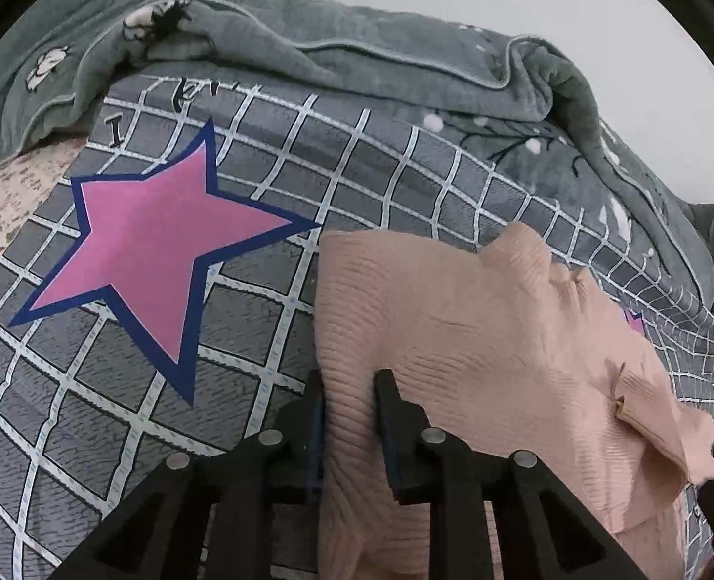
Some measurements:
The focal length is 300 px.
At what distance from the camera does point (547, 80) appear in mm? ~221 millimeters
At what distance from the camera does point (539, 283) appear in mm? ~195 millimeters
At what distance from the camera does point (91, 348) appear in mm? ~93 millimeters
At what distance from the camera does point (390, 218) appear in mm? ~212 millimeters
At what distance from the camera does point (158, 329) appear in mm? ~110 millimeters
